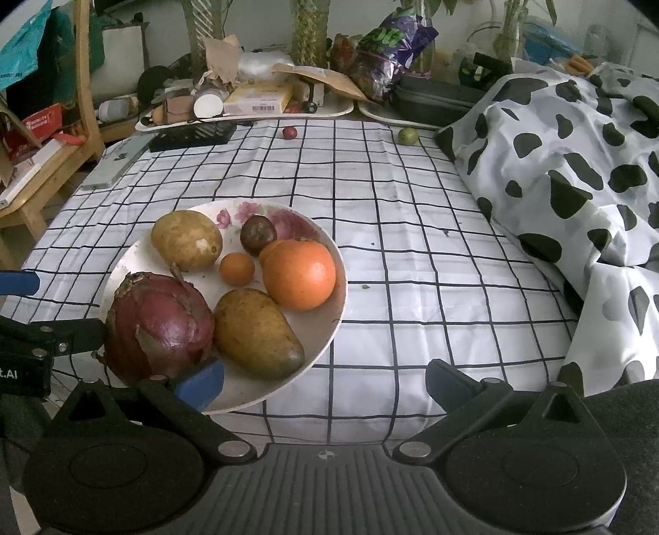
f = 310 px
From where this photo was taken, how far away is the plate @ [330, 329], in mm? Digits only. 197
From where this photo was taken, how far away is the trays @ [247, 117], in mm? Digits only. 447
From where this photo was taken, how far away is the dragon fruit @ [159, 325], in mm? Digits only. 146
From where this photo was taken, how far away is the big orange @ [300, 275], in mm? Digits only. 200
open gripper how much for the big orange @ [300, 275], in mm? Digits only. 51
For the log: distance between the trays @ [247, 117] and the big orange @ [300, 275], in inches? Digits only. 15.2
